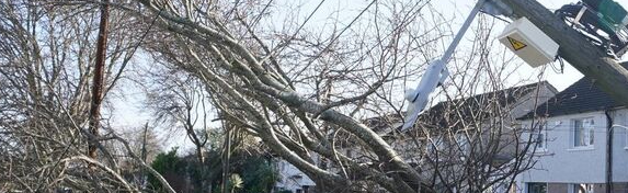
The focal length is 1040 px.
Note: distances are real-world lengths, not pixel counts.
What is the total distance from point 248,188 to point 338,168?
118 ft

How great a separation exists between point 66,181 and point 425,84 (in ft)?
16.1

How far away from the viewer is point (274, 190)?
177 ft

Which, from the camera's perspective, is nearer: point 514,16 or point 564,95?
point 514,16

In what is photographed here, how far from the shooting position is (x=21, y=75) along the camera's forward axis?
56.9ft

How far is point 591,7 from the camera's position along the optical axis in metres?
10.1

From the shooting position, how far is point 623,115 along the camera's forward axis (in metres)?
33.3

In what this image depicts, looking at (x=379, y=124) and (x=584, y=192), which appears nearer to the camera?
(x=379, y=124)

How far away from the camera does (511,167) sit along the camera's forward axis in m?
12.0

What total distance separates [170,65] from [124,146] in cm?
130

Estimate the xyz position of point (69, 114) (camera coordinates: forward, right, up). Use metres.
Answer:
(13.18, -2.98, -0.21)

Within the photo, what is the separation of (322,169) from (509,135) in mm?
2430

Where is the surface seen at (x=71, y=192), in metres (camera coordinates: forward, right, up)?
(12.52, -2.79, -1.11)

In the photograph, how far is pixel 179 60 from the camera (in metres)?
13.6

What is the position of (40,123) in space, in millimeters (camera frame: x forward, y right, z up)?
(12778, -3226, -309)

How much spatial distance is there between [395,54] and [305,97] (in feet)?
4.00

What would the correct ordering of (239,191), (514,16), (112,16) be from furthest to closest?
1. (239,191)
2. (112,16)
3. (514,16)

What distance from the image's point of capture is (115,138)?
13.4 metres

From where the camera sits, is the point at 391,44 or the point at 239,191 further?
the point at 239,191

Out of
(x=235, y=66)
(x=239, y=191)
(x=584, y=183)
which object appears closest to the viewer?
(x=235, y=66)

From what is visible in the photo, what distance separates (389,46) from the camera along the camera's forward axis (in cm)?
1267

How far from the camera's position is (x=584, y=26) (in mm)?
10173

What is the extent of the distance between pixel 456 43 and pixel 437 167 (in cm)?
209
